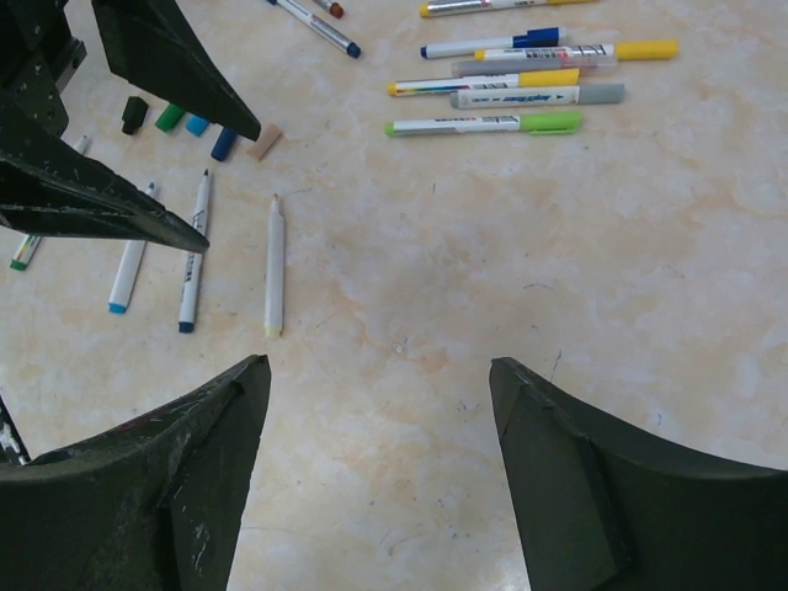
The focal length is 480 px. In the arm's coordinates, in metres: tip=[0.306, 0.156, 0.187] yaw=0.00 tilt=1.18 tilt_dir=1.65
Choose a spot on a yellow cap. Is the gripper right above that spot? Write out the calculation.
Yellow cap: at (647, 49)
Where the gripper would land: (430, 409)
Error right in the picture ≈ 0.161 m
Error up in the picture ≈ 0.248 m
Picture right, in the arm's axes = (cos(yaw), sin(yaw)) = (cos(0.00), sin(0.00)) = (1.000, 0.000)
Picture up, in the arm's axes = (-sin(yaw), cos(yaw)) = (0.000, 1.000)
Move = error right × picture right + error up × picture up = 0.161 × (1.000, 0.000) + 0.248 × (0.000, 1.000) = (0.161, 0.248) m
New position = tip + move = (0.306, 0.156) + (0.161, 0.248) = (0.467, 0.404) m
Distance to move = √(0.161² + 0.248²) = 0.296 m
Lined up (within 0.02 m)? 0.296 ≥ 0.02, so no
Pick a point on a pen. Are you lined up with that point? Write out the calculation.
Pen: at (187, 314)
Where the gripper would land: (430, 409)
Error right in the picture ≈ -0.178 m
Error up in the picture ≈ 0.069 m
Picture right, in the arm's axes = (cos(yaw), sin(yaw)) = (cos(0.00), sin(0.00)) = (1.000, 0.000)
Picture up, in the arm's axes = (-sin(yaw), cos(yaw)) = (0.000, 1.000)
Move = error right × picture right + error up × picture up = -0.178 × (1.000, 0.000) + 0.069 × (0.000, 1.000) = (-0.178, 0.069) m
New position = tip + move = (0.306, 0.156) + (-0.178, 0.069) = (0.128, 0.225) m
Distance to move = √((-0.178)² + 0.069²) = 0.191 m
Lined up (within 0.02 m)? 0.191 ≥ 0.02, so no
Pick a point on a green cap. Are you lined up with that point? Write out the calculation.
Green cap: at (548, 123)
Where the gripper would land: (430, 409)
Error right in the picture ≈ 0.089 m
Error up in the picture ≈ 0.196 m
Picture right, in the arm's axes = (cos(yaw), sin(yaw)) = (cos(0.00), sin(0.00)) = (1.000, 0.000)
Picture up, in the arm's axes = (-sin(yaw), cos(yaw)) = (0.000, 1.000)
Move = error right × picture right + error up × picture up = 0.089 × (1.000, 0.000) + 0.196 × (0.000, 1.000) = (0.089, 0.196) m
New position = tip + move = (0.306, 0.156) + (0.089, 0.196) = (0.395, 0.352) m
Distance to move = √(0.089² + 0.196²) = 0.215 m
Lined up (within 0.02 m)? 0.215 ≥ 0.02, so no
